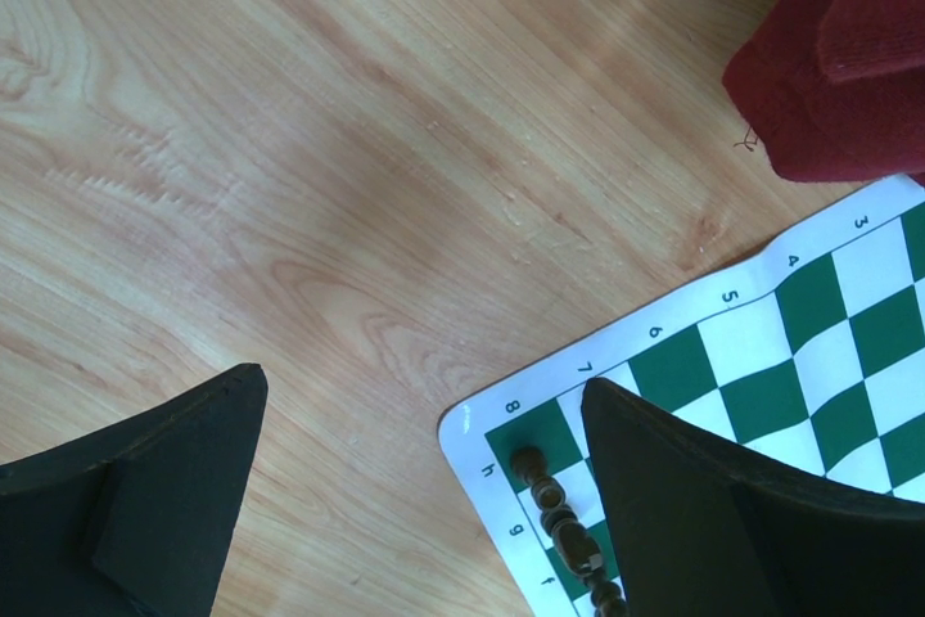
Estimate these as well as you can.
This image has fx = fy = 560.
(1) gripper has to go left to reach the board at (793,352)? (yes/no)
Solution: No.
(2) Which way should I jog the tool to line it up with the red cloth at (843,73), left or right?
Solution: right
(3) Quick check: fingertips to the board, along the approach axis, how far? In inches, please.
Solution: 3.1
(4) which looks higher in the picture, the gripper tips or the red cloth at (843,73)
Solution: The red cloth at (843,73).
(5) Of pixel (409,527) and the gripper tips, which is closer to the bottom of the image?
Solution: Pixel (409,527).
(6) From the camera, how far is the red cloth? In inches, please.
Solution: 3.4
